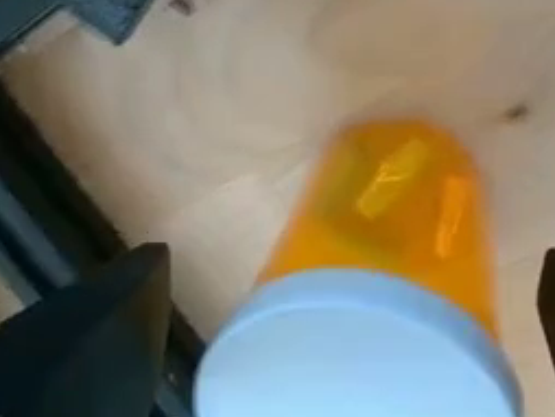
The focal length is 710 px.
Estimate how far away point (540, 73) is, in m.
0.14
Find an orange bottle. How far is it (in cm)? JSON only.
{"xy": [370, 335], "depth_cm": 8.9}
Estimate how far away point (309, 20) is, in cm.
14.1
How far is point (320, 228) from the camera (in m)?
0.11
